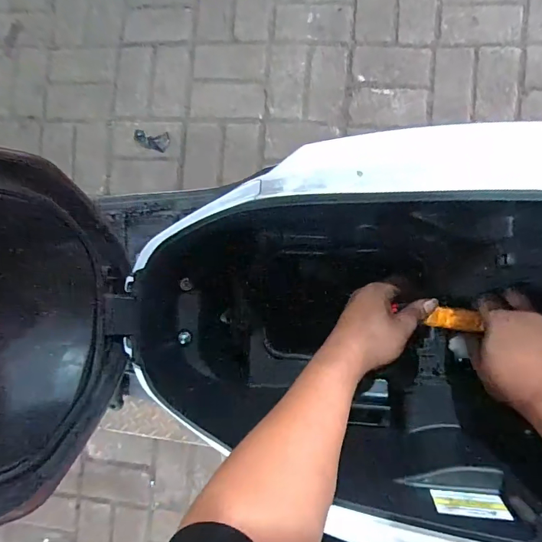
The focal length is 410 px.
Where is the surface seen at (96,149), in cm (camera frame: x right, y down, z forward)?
(-49.9, -34.9, 117.7)

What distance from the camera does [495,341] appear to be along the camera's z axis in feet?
1.270

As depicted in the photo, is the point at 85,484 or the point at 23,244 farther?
the point at 85,484

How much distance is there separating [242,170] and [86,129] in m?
0.479

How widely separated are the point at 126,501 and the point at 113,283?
91.3 cm

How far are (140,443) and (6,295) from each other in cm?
90.3

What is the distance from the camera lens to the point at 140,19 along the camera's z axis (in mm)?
1145

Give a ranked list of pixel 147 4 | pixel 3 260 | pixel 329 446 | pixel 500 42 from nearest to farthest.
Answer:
pixel 329 446, pixel 3 260, pixel 500 42, pixel 147 4

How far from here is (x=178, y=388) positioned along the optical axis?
613 millimetres

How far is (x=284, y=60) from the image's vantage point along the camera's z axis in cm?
108.7

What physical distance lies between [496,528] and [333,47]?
3.548 feet

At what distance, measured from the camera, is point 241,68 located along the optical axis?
3.644 feet

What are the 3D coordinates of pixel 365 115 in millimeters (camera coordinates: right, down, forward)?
(249, -408, 1079)

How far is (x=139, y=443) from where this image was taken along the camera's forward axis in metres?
1.183

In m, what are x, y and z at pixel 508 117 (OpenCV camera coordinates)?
(0.593, -0.383, 1.029)

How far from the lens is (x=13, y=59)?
123.1 cm

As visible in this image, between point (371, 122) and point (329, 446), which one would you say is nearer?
point (329, 446)

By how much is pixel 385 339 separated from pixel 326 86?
866 mm

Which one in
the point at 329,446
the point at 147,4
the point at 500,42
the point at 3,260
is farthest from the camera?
the point at 147,4

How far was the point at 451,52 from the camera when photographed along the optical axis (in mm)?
1044

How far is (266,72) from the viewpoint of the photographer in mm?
1094

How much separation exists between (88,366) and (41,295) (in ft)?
0.372
